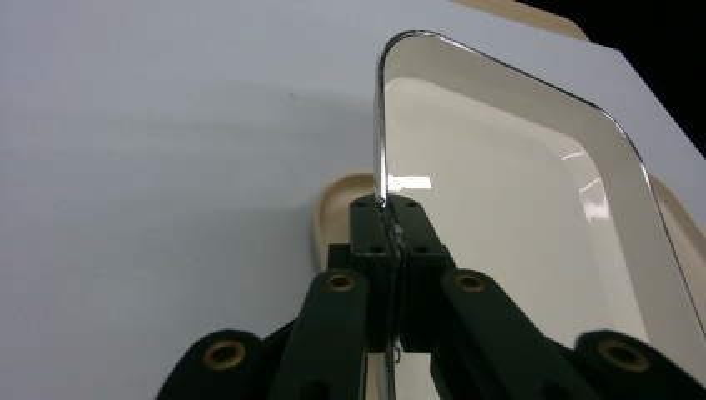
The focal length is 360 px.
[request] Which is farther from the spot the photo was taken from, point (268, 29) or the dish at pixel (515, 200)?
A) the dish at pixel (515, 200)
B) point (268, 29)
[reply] B
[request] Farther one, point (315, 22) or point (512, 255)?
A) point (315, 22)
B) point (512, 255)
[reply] A
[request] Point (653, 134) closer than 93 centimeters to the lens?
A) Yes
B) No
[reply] A
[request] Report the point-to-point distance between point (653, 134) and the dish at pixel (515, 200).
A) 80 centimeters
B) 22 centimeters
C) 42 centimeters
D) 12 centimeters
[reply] C
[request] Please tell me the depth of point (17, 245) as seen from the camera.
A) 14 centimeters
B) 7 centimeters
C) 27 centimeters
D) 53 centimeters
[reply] A
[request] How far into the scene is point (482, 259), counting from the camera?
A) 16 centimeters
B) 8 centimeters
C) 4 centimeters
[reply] A
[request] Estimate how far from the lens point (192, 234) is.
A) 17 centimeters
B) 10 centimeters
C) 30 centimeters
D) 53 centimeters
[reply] A
